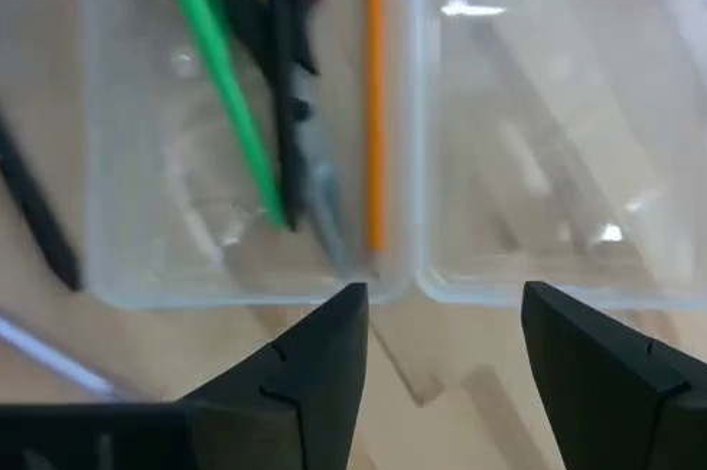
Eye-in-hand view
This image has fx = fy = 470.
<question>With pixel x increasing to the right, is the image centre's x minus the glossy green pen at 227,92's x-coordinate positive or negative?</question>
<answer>positive</answer>
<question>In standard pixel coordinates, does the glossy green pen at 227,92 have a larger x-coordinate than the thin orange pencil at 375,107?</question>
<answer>no</answer>
